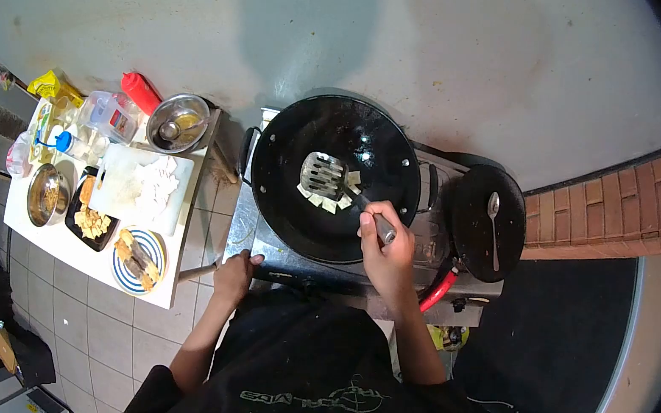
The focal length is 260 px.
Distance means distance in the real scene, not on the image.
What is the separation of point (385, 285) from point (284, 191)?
10.10 inches

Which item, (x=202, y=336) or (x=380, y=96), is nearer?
(x=202, y=336)

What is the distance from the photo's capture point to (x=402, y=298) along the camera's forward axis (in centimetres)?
32.2

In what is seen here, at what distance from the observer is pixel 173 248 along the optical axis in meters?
0.595

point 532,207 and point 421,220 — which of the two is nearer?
point 421,220

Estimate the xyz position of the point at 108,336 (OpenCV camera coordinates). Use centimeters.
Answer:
(-132.9, 80.3, 100.6)

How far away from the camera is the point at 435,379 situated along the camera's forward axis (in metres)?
0.336

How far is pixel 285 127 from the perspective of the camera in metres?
0.466

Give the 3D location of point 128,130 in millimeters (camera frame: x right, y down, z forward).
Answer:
(-604, -238, 594)

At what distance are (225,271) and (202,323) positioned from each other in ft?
0.366

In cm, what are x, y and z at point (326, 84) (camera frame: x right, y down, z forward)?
(-0.4, -26.0, 51.5)

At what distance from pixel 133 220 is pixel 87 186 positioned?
0.900ft

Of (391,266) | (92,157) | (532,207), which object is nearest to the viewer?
(391,266)

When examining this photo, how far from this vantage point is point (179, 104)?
1.975 ft

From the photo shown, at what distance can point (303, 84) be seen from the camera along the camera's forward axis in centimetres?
53.0

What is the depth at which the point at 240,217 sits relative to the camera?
634mm

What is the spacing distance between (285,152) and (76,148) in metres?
0.722

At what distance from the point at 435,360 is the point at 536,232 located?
692 millimetres

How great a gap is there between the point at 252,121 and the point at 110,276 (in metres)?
0.633

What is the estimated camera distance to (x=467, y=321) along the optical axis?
0.702m

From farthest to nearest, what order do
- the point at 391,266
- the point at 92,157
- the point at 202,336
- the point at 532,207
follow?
the point at 532,207 > the point at 92,157 > the point at 202,336 > the point at 391,266

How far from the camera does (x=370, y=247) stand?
0.322 metres

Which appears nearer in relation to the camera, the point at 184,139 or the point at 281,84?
the point at 281,84
